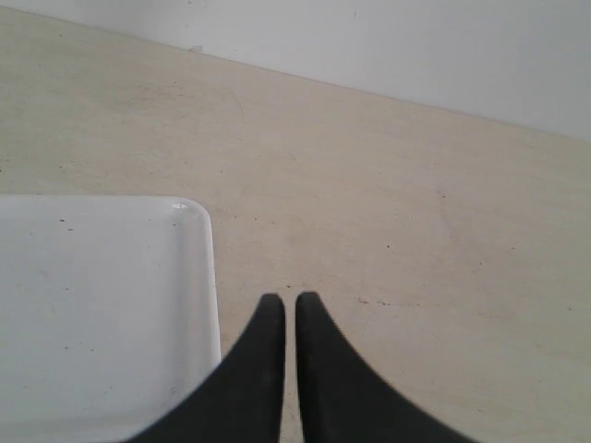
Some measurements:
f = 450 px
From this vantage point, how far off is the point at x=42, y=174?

Maybe 0.394 m.

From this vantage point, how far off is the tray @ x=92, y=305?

Maybe 0.302 m.

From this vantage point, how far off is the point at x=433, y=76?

Maybe 0.642 m.

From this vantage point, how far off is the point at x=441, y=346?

Maybe 0.328 m.

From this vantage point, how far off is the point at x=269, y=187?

Maybe 0.439 m.

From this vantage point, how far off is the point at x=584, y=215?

Maybe 0.504 m.

